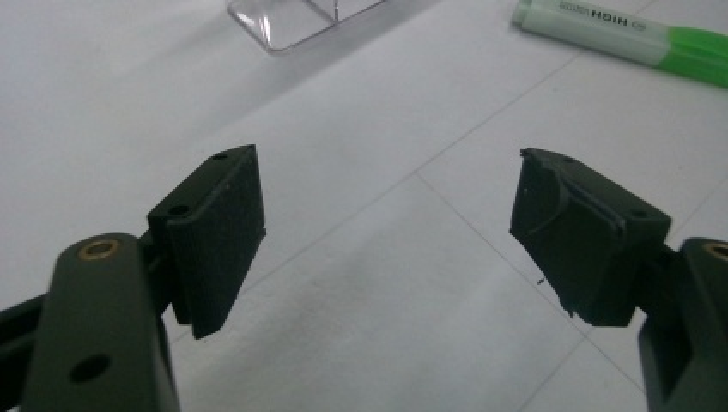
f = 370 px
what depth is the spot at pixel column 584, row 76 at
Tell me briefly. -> The z-distance from the camera to the spot at pixel column 584, row 76 is 7.9 in.
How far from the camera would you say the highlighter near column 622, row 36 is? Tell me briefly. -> In this image, the depth of the highlighter near column 622, row 36 is roughly 8.0 in.
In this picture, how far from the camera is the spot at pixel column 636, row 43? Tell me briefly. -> The distance from the camera to the spot at pixel column 636, row 43 is 8.0 in.
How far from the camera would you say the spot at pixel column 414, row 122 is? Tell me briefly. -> The spot at pixel column 414, row 122 appears at a camera distance of 7.2 in.
